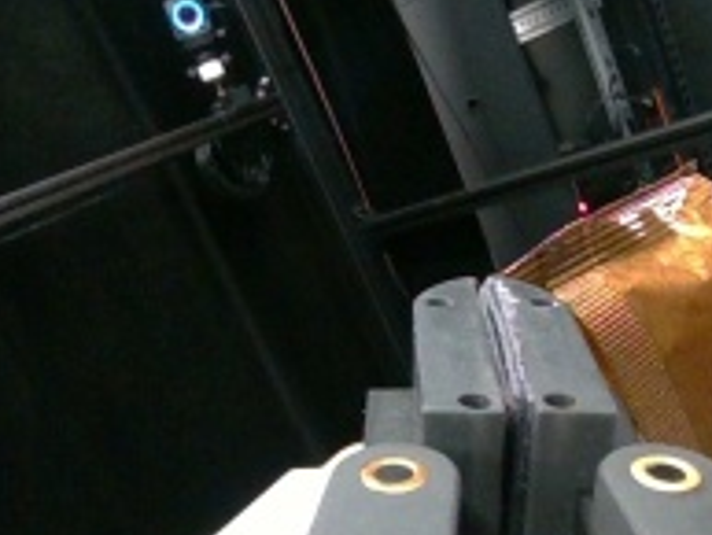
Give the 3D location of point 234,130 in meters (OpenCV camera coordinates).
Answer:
(-0.229, -0.259, 1.572)

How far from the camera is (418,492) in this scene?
0.068m

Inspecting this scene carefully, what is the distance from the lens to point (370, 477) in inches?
2.78

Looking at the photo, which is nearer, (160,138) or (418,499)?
(418,499)

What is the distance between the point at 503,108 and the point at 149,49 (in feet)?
2.308

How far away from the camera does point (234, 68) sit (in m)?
1.605

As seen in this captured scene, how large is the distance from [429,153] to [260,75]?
0.369 metres

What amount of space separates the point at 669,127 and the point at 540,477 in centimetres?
116.5

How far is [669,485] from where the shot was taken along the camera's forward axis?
0.067 meters

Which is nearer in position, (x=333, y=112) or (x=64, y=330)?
(x=64, y=330)

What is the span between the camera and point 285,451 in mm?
1566

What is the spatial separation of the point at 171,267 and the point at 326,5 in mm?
574

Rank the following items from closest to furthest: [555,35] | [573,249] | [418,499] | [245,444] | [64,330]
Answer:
[418,499], [573,249], [64,330], [245,444], [555,35]

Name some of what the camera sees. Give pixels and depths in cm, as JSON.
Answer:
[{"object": "pinched packet", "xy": [662, 326], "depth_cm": 11.4}]

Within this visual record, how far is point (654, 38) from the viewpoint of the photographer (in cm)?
192.9

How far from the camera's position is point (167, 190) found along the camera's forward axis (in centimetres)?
151.8

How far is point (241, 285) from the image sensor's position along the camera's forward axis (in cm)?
157.5

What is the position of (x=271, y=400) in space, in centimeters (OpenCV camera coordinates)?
(-16.2, 26.0, 156.6)
